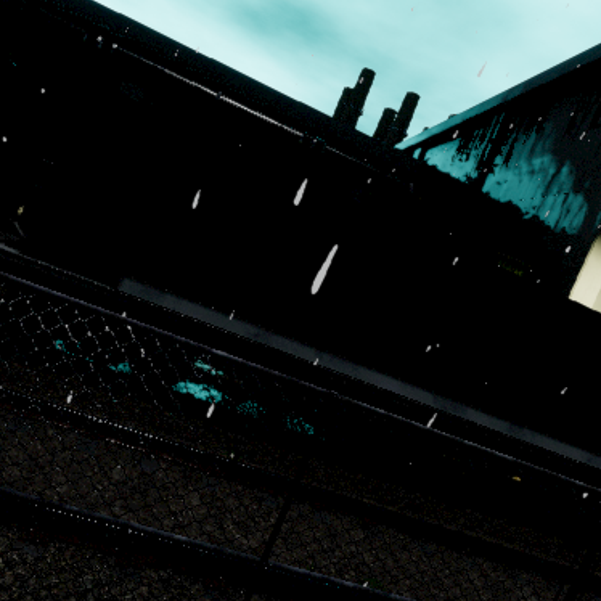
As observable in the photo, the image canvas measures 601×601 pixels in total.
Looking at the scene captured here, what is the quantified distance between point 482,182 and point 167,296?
23.7 m

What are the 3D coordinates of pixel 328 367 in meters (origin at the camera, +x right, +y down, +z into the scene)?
(0.44, 1.09, 8.22)

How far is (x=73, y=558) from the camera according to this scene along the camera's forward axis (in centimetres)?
364

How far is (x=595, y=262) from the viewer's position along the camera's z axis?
1784 cm

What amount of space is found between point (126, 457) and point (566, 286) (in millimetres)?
16884

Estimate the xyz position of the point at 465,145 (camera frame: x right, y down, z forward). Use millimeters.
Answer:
(9761, -9138, 31479)

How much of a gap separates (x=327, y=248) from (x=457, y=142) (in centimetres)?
2791

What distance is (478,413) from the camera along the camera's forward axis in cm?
897

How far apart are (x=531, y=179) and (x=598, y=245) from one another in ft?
22.6

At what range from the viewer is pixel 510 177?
83.4 ft

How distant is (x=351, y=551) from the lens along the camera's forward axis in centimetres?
559

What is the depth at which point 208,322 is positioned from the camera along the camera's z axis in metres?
7.76

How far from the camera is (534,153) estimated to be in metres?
24.3

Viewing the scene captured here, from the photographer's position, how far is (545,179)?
2267cm

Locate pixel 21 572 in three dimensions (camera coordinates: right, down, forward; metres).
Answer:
(-1.89, 1.85, 3.34)

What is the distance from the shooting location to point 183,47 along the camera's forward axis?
23369 millimetres
